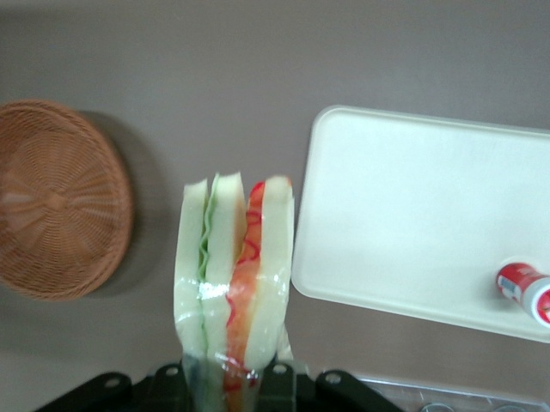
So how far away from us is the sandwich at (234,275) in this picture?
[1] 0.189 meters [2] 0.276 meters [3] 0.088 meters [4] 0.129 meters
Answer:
[4] 0.129 meters
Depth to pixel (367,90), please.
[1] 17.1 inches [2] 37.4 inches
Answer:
[1] 17.1 inches
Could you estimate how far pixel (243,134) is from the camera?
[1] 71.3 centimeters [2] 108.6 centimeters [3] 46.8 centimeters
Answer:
[3] 46.8 centimeters
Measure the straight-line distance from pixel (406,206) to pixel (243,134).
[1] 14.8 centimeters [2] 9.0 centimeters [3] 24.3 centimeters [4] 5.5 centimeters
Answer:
[3] 24.3 centimeters
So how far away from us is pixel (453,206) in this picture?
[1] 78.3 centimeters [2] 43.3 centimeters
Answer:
[2] 43.3 centimeters
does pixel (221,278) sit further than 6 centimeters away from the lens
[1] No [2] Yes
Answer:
[2] Yes
